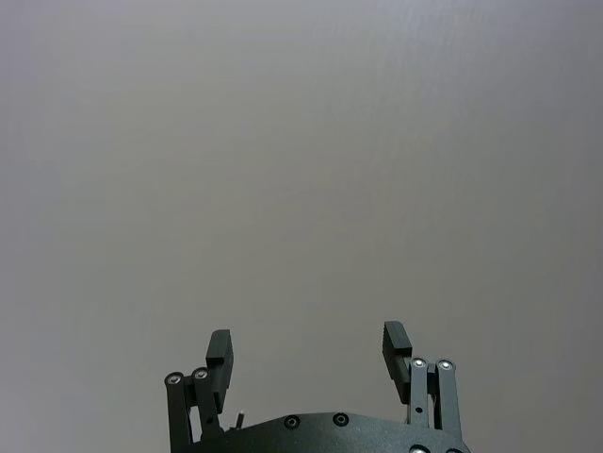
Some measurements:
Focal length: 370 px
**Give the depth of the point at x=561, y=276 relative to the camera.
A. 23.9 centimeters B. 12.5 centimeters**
A

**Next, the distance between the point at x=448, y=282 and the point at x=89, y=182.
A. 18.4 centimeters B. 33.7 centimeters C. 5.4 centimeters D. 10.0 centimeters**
B

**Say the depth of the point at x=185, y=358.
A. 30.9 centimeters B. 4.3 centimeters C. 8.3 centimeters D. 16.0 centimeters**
A

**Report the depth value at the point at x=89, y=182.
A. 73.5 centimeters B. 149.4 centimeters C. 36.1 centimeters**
C

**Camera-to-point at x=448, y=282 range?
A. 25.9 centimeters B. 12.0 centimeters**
A

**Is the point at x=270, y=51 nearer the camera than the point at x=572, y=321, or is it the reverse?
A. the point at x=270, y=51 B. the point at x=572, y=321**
B

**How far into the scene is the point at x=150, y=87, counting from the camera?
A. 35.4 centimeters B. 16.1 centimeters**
A

